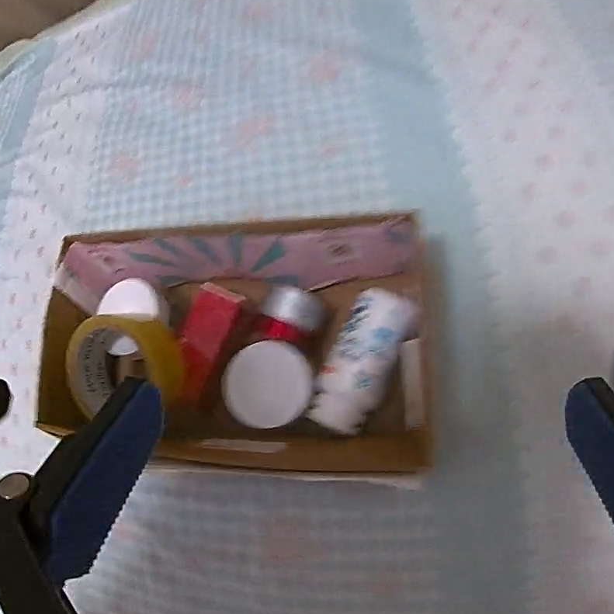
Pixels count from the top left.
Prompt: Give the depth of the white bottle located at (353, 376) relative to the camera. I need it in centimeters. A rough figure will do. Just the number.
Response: 32

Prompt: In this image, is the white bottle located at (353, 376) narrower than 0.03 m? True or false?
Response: False.

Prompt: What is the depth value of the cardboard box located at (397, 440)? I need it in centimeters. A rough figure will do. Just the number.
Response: 31

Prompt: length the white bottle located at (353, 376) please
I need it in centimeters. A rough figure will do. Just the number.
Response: 11

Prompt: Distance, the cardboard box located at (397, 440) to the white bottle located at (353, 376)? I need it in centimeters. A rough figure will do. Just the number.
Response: 5

